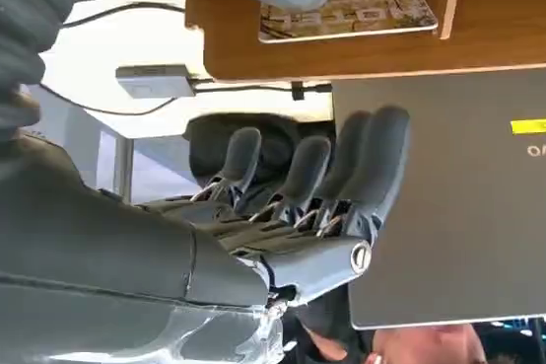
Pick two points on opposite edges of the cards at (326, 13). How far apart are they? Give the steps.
True span ≈ 5.6 cm
Edges: (259, 19), (429, 5)
Apparent span = √((429 − 259)² + (19 − 5)²) = 171 px
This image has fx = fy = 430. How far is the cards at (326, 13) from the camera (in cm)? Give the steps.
Depth = focal length × true span ÷ apparent span = 430 × 5.6 ÷ 171 = 14.1 cm
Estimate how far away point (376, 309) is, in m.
0.286
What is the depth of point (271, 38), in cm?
12.9
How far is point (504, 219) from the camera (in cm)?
31.8
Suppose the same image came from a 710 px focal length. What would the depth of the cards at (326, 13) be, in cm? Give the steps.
Depth = focal length × true span ÷ apparent span = 710 × 5.6 ÷ 171 = 23.3 cm
